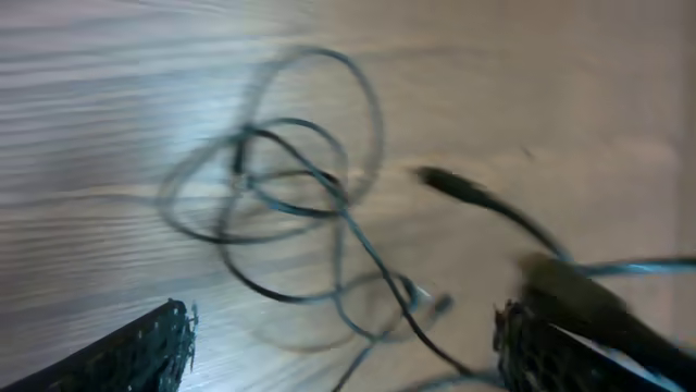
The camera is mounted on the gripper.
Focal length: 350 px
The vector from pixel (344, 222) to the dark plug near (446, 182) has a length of 0.13m.
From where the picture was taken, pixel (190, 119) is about 0.26m away.
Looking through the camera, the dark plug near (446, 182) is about 0.39m away.
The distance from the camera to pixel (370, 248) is 0.34m.
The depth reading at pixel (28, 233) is 0.22m.
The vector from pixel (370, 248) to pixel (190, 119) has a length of 0.19m.
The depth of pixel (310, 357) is 0.32m.
